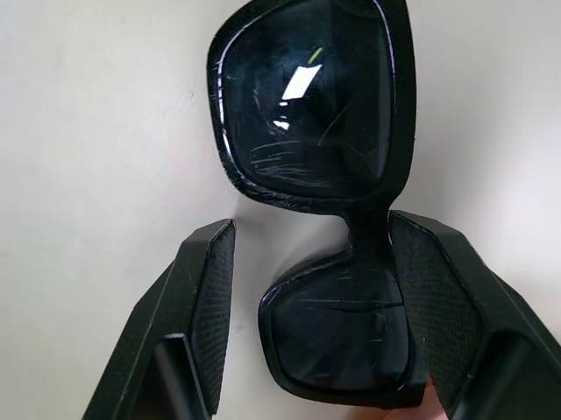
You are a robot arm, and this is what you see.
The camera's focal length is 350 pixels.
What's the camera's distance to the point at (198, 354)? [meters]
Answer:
0.063 m.
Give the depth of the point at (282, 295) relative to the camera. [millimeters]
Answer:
103 mm.
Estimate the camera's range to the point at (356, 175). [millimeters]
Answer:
92 mm.
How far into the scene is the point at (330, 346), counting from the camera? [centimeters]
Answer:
10.6 cm.
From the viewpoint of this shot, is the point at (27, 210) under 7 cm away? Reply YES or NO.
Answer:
NO.
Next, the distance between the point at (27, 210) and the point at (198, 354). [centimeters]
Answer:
7.1 cm.
